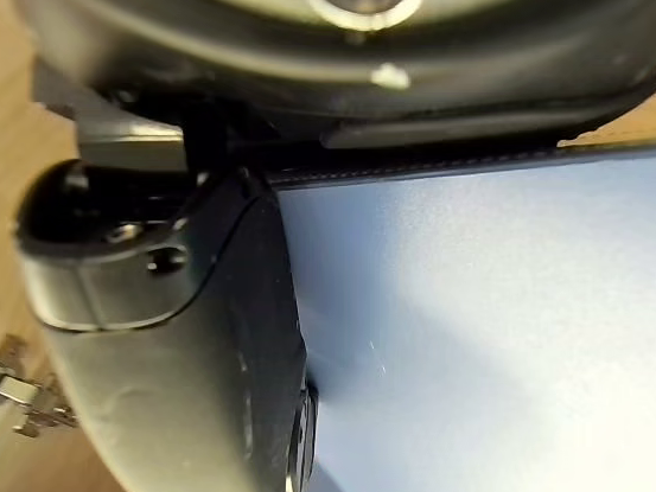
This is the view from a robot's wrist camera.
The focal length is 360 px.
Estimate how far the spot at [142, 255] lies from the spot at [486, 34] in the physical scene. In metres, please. approx 0.04 metres
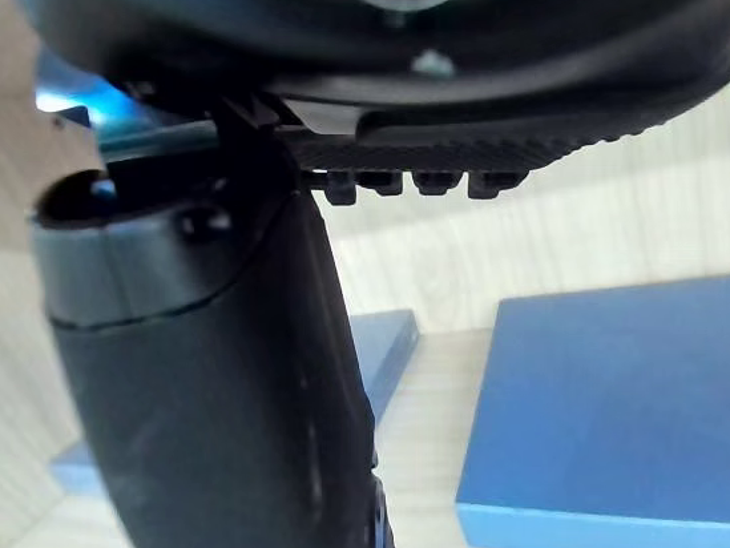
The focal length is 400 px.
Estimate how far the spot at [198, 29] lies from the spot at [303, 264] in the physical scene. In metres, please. approx 0.03 metres
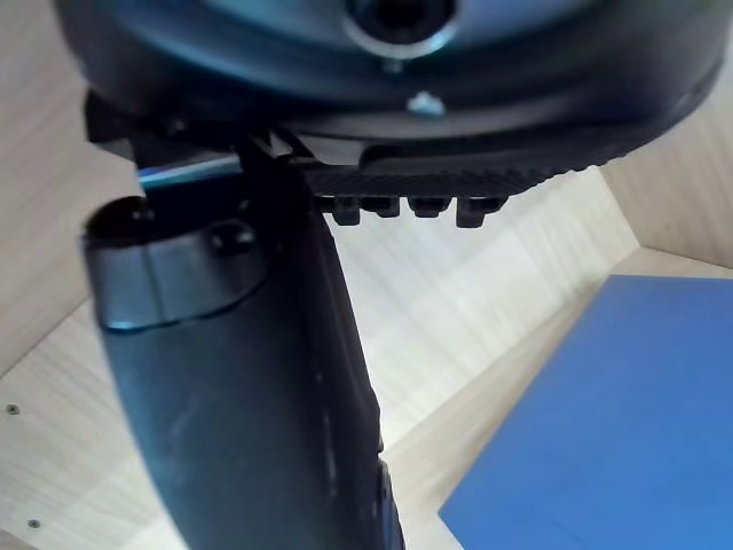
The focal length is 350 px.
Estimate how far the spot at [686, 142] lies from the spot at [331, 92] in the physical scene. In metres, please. approx 0.33 metres
